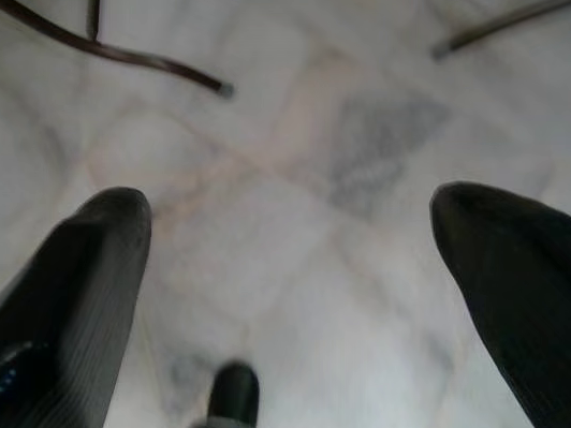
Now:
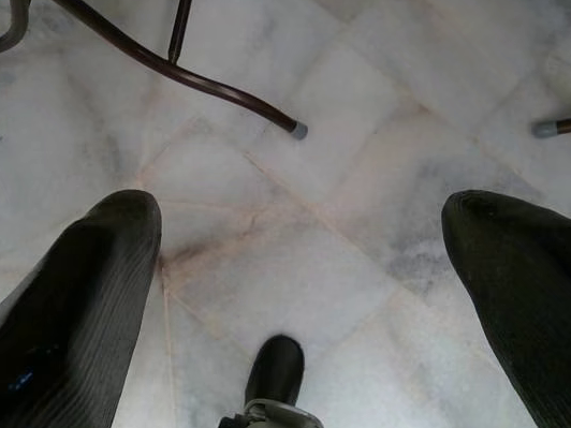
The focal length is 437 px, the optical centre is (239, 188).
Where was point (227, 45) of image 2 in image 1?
[146, 25]
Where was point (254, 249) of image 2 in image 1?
[205, 206]
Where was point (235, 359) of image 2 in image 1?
[204, 310]
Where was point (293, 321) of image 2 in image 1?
[252, 263]
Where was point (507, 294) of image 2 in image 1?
on the gripper
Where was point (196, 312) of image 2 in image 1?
[160, 275]
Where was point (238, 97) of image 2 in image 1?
[166, 66]
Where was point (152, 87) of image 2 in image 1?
[81, 75]
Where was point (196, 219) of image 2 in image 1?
[145, 189]
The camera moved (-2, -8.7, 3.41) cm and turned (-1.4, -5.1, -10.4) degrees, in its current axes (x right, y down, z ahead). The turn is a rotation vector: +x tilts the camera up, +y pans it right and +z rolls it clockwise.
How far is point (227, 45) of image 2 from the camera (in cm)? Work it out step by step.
Match in image 1: (146, 25)
Lens distortion: small
With the camera's turn undone = (146, 25) rotated by (1.4, 5.1, 10.4) degrees = (217, 4)
Parallax in y = 4 - 45 = -41 px
Pixels from centre = 4 - 188 = -184 px
Depth = (focal length × move down - pixels from centre × move ahead) / parallax = (437 × (-8.7) - (-184) × 3.41) / (-41) = (-3801.9 - (-627.44)) / (-41) = -3174.46 / (-41) = 77.4 cm
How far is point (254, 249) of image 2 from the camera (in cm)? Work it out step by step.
Match in image 1: (205, 206)
Lens distortion: small
With the camera's turn undone = (205, 206) rotated by (1.4, 5.1, 10.4) degrees = (242, 192)
Parallax in y = 192 - 249 = -57 px
Pixels from centre = 192 - 188 = 4 px
Depth = (focal length × move down - pixels from centre × move ahead) / parallax = (437 × (-8.7) - 4 × 3.41) / (-57) = (-3801.9 - 13.64) / (-57) = -3815.54 / (-57) = 66.9 cm
